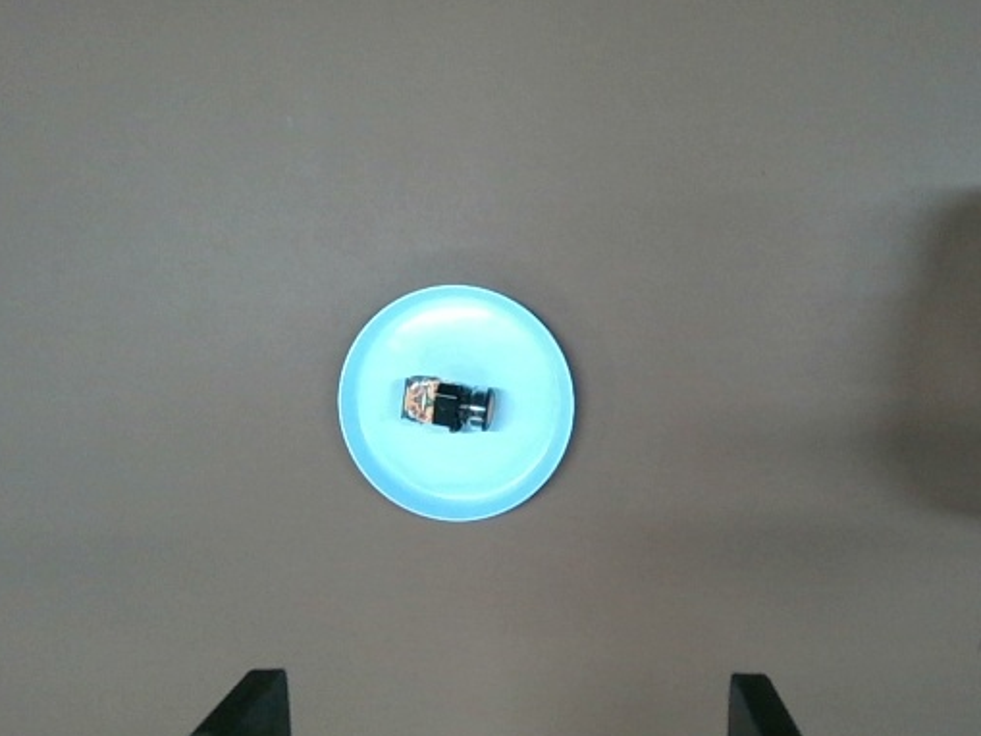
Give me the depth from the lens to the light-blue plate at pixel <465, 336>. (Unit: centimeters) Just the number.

59.5

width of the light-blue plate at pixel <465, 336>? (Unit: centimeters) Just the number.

18.6

